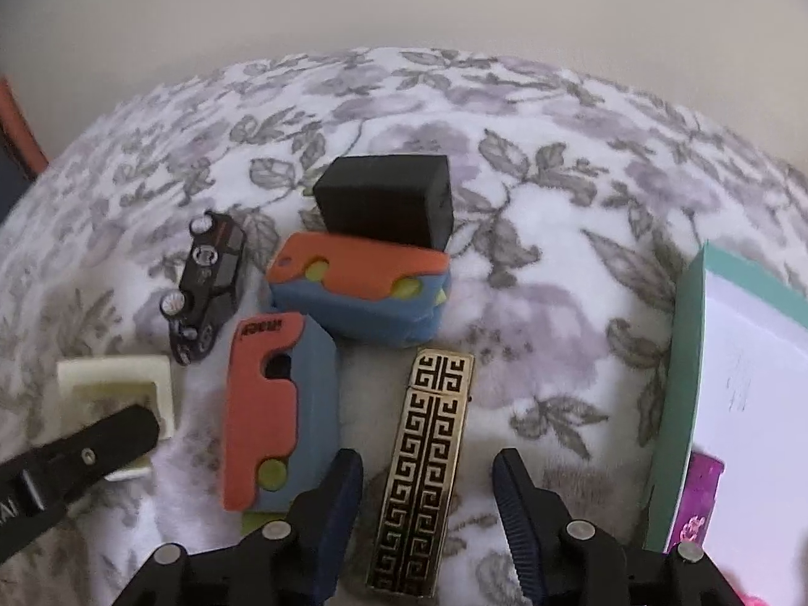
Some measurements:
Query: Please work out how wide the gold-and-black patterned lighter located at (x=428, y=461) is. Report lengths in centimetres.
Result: Something like 2.1 centimetres.
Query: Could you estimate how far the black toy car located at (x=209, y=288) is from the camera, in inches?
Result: It's about 5.2 inches away.
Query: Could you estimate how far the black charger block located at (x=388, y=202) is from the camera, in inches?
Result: That's 5.3 inches.
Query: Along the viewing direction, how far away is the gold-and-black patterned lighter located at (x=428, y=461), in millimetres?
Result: I'd estimate 118 millimetres.
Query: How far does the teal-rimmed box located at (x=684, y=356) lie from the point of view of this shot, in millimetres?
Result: It's 116 millimetres away.
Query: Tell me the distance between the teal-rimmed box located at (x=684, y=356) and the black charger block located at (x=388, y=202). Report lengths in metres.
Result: Close to 0.124 metres.
